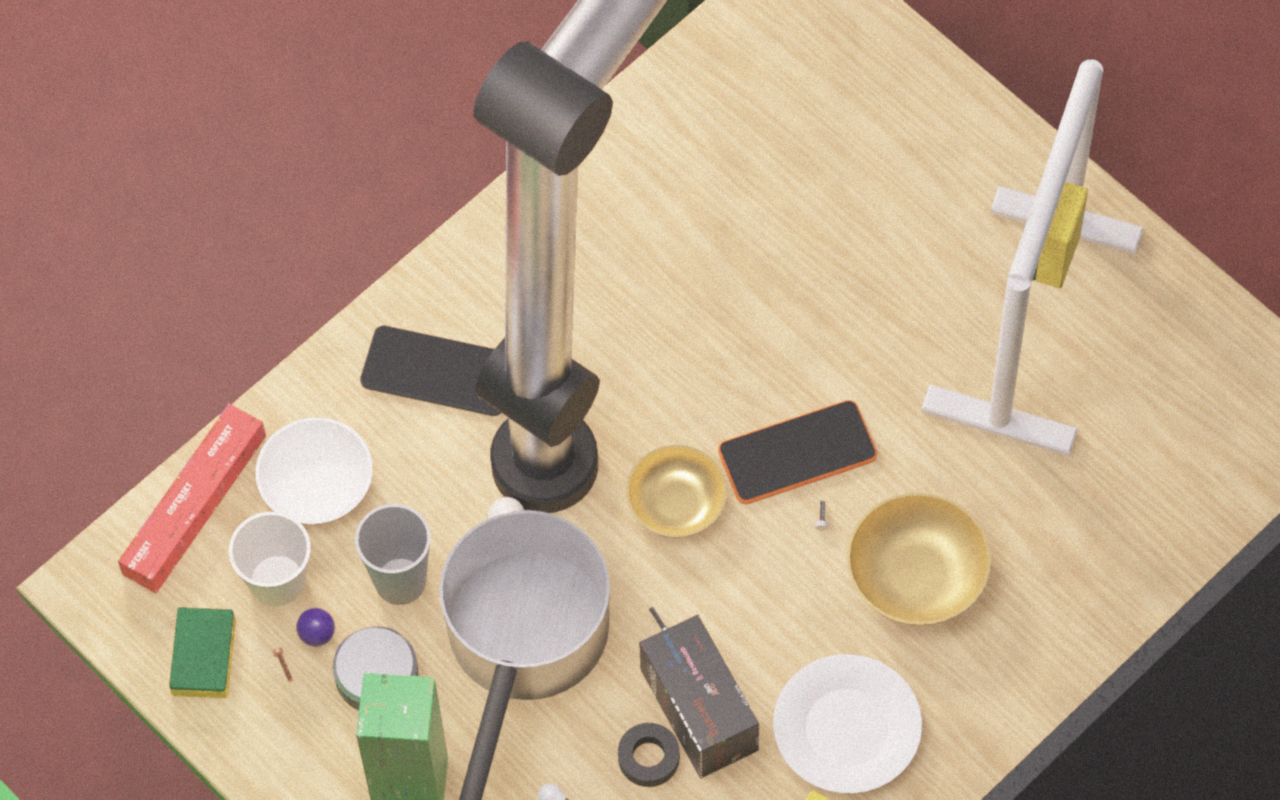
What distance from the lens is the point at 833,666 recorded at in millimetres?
4107

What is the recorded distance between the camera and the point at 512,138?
3.61m

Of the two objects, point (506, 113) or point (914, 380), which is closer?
point (506, 113)

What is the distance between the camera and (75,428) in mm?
5216

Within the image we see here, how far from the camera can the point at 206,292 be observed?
5.30 metres

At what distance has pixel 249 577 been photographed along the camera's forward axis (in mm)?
4160

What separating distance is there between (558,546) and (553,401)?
20.8 centimetres

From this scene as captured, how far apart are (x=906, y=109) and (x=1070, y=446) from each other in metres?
0.44

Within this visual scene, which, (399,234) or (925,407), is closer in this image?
(925,407)

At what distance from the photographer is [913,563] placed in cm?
416.5

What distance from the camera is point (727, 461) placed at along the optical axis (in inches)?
165.93

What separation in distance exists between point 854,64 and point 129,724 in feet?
4.29

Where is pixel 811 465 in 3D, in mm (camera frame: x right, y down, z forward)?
(177, 68, 4211)

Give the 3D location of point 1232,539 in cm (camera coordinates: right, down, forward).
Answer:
(60.8, 14.3, 417.5)

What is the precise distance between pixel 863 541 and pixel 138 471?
4.422 feet

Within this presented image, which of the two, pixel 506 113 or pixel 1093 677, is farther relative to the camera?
pixel 1093 677

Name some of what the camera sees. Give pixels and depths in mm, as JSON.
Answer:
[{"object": "can", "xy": [371, 658], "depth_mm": 4096}]

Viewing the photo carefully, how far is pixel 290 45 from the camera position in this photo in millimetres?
5460
